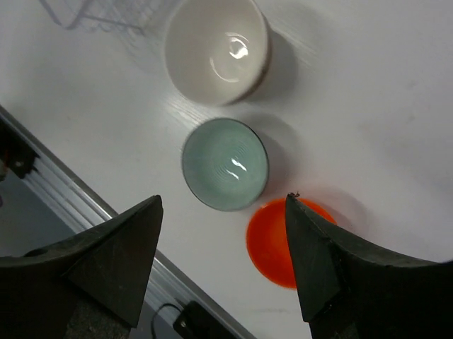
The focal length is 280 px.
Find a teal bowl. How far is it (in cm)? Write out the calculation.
Pixel: (225, 164)
Edge pixels: (225, 118), (225, 210)
Span in the image = 210 - 118 = 92 px
Actual span ≈ 11.1 cm
Depth = focal length × actual span / span in the image = 280 × 11.1 / 92 = 33.8 cm
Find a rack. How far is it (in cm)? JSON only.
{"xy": [107, 14], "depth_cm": 42.7}
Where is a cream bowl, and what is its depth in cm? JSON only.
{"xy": [218, 49], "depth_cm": 35.4}
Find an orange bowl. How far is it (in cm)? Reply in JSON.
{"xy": [272, 244], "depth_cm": 35.5}
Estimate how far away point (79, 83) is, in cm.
47.2
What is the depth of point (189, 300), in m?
0.46
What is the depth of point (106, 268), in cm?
8.4
